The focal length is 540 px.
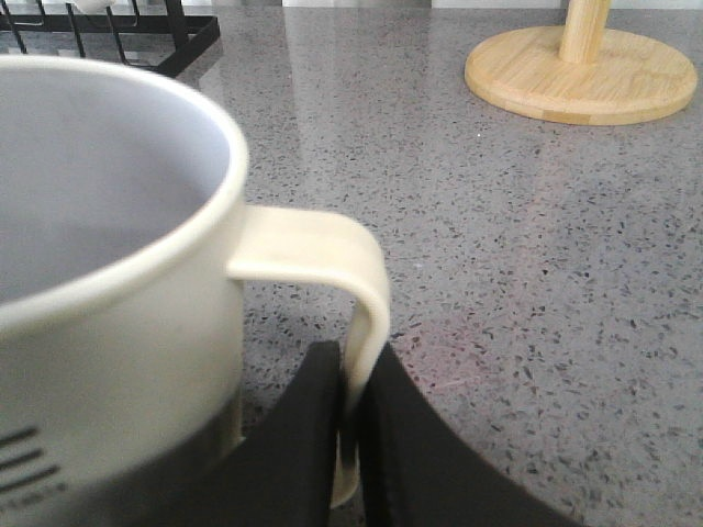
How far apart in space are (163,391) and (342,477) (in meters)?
0.052

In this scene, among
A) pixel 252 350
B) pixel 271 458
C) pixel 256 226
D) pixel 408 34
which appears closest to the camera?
pixel 271 458

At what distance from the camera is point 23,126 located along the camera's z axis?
12.3cm

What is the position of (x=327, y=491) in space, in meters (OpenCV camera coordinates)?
(-0.003, 0.040, 0.090)

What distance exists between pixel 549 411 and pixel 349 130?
0.193m

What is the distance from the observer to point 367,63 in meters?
0.379

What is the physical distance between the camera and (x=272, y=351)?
0.179 m

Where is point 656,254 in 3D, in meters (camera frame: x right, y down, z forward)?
(0.118, 0.001, 0.209)

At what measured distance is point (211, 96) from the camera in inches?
13.61

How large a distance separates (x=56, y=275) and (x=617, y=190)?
0.731ft

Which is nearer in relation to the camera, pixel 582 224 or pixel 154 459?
pixel 154 459

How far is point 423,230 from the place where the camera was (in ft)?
0.745

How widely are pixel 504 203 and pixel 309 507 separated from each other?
0.659 ft

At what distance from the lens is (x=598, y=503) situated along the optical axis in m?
0.137

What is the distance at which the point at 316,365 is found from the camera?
0.326 feet

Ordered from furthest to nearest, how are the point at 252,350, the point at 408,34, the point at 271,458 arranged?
the point at 408,34 → the point at 252,350 → the point at 271,458

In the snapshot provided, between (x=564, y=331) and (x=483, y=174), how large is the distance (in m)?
0.101

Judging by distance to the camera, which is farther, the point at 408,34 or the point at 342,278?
the point at 408,34

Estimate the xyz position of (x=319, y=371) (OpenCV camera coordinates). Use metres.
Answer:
(-0.005, 0.022, 0.097)

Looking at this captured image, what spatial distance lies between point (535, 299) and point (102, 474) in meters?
0.149

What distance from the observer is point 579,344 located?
17.6cm

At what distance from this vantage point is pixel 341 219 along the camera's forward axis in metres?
0.098
